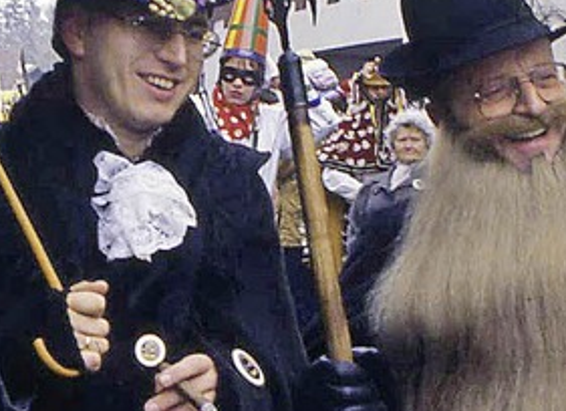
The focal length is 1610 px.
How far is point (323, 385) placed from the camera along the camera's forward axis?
2.92 m

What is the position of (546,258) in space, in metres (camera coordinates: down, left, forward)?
(0.09, -0.46, 2.88)

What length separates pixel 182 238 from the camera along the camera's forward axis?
3096 mm

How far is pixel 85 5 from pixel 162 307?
626 millimetres

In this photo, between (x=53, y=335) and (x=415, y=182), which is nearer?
(x=53, y=335)

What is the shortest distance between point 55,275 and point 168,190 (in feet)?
1.11

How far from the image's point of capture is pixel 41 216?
3054mm

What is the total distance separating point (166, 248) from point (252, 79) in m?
5.28

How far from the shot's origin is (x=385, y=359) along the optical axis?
304 centimetres

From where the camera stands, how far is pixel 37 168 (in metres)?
3.12

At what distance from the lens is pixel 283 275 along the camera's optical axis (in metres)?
3.30

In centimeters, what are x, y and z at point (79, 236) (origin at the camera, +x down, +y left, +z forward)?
(6, 39, 304)

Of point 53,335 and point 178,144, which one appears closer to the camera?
point 53,335

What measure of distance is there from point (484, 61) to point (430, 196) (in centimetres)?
28

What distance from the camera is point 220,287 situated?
316 centimetres

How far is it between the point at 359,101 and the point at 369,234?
8144mm

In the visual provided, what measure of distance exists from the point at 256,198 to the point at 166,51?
1.21 feet

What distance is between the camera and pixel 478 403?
2853 mm

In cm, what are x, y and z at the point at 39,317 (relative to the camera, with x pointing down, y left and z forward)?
(20, 43, 282)

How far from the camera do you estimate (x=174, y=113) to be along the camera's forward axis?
321 cm
